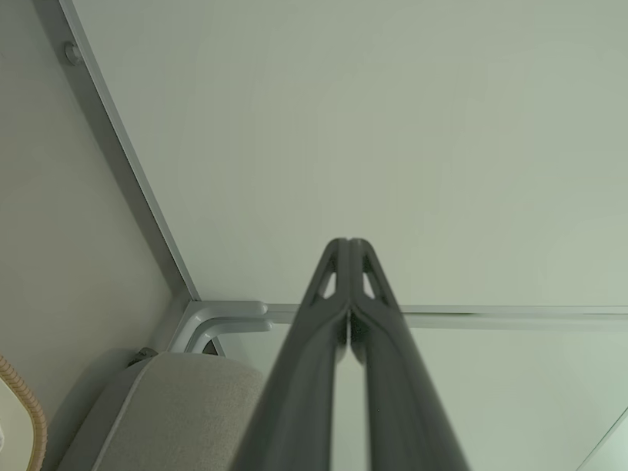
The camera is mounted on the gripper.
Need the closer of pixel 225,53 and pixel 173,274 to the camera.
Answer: Pixel 225,53
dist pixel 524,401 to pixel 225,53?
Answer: About 103.5 centimeters
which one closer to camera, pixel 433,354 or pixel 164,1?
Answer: Pixel 164,1
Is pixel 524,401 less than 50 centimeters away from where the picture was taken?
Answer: No
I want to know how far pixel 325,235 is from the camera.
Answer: About 71.9 centimeters
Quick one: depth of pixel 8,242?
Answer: About 52.5 centimeters
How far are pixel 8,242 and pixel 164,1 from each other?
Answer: About 39.2 centimeters
